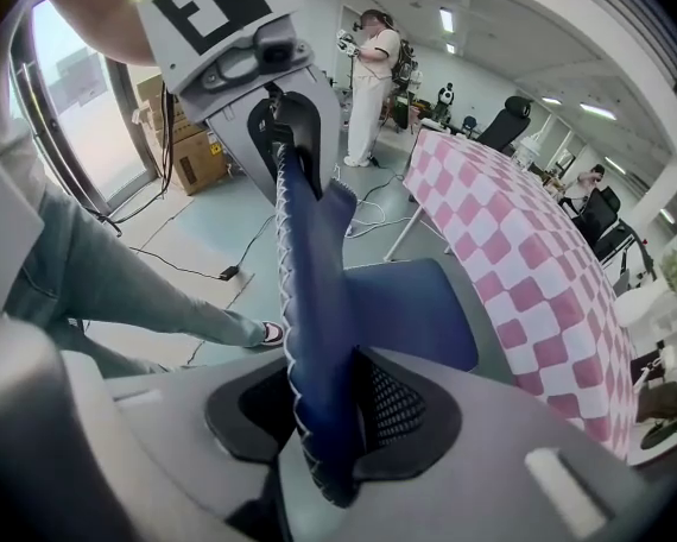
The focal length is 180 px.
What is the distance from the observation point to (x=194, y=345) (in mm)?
717

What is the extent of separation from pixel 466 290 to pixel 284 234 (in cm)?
131.1

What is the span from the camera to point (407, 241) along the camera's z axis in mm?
1227

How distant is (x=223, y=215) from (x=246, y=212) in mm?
180

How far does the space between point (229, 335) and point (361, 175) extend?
1728mm

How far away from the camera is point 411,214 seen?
1.399m

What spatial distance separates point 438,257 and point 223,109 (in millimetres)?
1359

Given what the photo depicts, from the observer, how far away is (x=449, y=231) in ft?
1.716

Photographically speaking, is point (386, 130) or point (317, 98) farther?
point (386, 130)

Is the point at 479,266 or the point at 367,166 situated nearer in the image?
the point at 479,266

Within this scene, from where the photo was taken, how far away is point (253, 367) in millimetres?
72

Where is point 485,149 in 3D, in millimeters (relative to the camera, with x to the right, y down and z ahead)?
(623, -506, 534)

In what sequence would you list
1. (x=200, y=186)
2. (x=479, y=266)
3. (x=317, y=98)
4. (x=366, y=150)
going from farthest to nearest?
(x=366, y=150), (x=200, y=186), (x=479, y=266), (x=317, y=98)

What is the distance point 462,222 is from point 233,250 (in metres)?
1.185

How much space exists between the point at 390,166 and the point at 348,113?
129.5 cm

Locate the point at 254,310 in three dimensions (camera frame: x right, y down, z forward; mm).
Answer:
(-428, 207, 862)

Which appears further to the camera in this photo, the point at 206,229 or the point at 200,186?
the point at 200,186

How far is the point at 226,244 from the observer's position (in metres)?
1.053

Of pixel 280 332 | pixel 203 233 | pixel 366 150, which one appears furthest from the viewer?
pixel 366 150

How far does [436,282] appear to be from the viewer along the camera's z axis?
56.8 cm

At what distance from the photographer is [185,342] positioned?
0.713 m

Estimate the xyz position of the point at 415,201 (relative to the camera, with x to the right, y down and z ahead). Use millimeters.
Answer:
(706, -634, 1503)

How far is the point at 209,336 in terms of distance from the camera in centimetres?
59.0
